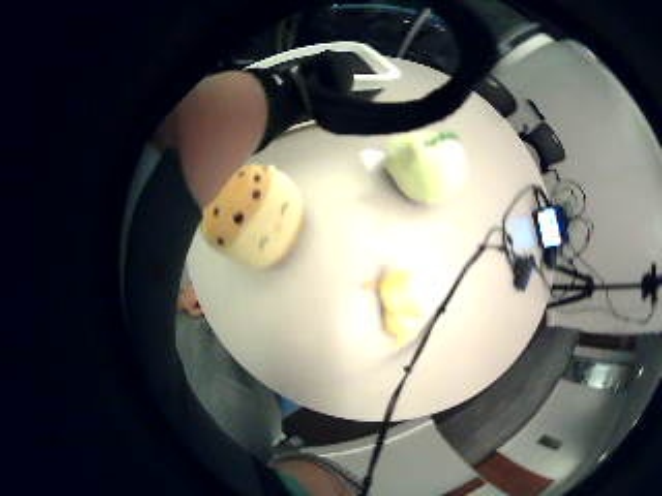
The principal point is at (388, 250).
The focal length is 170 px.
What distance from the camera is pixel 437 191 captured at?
21.6cm

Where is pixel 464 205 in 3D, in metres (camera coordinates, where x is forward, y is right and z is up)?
(0.314, 0.154, 0.090)

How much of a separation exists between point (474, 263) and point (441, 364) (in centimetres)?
20.5

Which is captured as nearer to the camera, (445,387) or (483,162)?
(445,387)

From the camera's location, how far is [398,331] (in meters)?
0.233

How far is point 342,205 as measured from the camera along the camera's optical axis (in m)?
0.264

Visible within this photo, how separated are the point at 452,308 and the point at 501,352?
19.7 centimetres

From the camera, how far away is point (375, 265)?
0.261 m

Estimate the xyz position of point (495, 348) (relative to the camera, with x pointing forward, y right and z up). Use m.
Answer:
(0.283, 0.238, -0.218)

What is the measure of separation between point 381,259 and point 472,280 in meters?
0.180

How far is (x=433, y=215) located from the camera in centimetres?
29.6

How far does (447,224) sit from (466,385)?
34.2 centimetres

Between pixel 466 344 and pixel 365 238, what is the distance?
0.275m

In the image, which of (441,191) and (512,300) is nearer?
(441,191)

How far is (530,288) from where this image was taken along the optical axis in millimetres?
325

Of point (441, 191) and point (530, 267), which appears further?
point (530, 267)

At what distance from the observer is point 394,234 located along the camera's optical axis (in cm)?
27.5

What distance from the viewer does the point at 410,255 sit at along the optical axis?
0.276m

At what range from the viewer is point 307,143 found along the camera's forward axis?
0.274m

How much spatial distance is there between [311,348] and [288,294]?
0.099 metres

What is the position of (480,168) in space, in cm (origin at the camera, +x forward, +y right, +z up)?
(34.2, 22.7, 20.0)
